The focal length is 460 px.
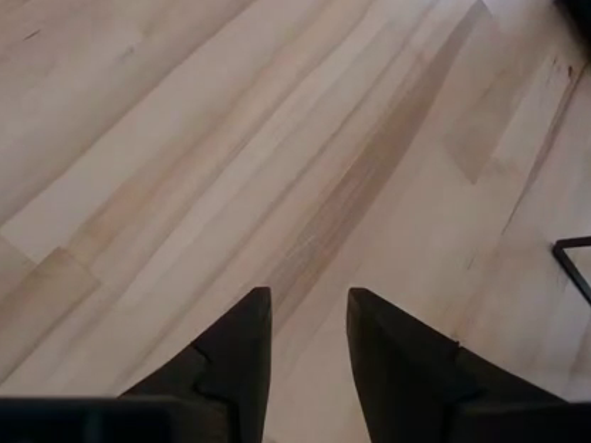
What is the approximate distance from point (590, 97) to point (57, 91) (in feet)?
1.693

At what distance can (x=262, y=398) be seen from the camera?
87 millimetres

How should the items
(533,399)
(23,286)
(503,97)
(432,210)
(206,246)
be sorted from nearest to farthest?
(533,399) → (23,286) → (206,246) → (432,210) → (503,97)

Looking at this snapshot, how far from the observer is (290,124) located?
11.46 inches

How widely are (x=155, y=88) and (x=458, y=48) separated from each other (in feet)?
0.878

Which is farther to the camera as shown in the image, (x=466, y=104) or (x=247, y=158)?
(x=466, y=104)

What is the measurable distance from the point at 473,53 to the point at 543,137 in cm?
11.0

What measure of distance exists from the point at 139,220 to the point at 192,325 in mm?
61

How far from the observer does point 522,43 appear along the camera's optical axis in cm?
44.7

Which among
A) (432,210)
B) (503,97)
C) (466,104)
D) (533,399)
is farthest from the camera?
(503,97)

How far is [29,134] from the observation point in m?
0.211

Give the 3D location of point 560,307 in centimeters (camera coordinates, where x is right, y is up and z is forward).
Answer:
(23.6, -7.7, 41.5)

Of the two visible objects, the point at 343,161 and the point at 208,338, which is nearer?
the point at 208,338

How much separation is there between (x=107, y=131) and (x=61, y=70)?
0.118 feet

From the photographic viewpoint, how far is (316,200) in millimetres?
293

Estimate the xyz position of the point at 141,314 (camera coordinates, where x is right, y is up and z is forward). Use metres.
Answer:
(-0.077, -0.047, 0.225)

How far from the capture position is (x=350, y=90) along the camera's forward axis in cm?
32.3

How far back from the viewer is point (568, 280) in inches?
16.92

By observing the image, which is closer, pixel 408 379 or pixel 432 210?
pixel 408 379

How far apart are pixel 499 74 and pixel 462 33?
0.053 metres

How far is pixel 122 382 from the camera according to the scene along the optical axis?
215 millimetres

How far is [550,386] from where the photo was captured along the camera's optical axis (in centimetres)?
39.1

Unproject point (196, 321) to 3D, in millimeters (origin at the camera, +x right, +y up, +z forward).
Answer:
(-52, -53, 240)
